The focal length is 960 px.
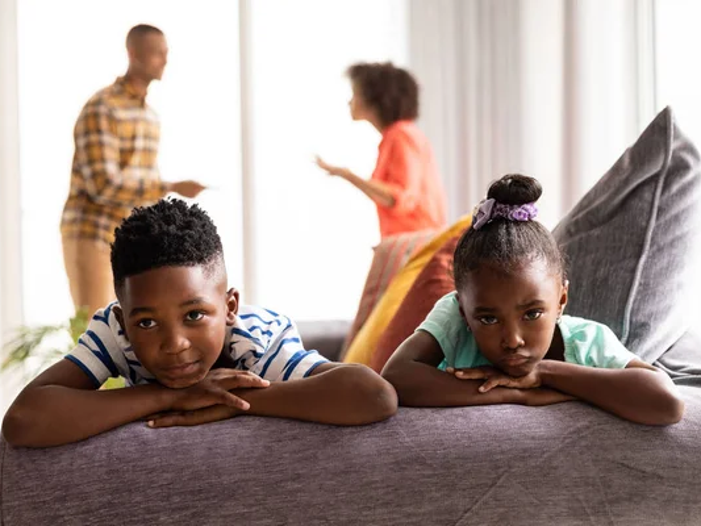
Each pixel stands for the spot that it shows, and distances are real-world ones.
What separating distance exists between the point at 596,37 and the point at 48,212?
2.57 metres

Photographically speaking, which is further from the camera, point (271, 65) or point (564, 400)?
point (271, 65)

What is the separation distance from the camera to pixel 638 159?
184cm

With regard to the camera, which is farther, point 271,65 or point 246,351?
point 271,65

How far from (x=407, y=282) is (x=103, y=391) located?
99 centimetres

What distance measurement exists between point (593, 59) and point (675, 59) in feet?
1.79

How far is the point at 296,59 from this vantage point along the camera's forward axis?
4.49 meters

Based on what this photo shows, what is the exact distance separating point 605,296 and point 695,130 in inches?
53.3

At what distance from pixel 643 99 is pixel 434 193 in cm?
91

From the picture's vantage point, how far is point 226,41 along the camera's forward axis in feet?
14.8

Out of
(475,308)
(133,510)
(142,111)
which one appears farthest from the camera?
(142,111)

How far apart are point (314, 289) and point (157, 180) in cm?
104

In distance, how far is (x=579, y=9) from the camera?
362cm

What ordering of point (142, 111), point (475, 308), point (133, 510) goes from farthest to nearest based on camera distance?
point (142, 111) → point (475, 308) → point (133, 510)

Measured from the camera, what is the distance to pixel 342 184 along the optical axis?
4.54 m

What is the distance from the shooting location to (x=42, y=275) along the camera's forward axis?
4470mm

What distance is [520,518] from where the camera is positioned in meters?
1.32

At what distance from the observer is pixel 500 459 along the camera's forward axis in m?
1.32

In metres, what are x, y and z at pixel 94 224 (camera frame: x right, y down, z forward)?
(-0.99, -0.15, 3.74)

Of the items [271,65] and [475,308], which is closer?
[475,308]

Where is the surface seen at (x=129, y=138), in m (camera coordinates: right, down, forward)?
(-0.85, -0.48, 3.71)

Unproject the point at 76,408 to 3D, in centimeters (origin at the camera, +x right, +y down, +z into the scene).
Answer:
(-37, 20, 131)

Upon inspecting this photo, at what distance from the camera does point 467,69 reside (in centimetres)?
434
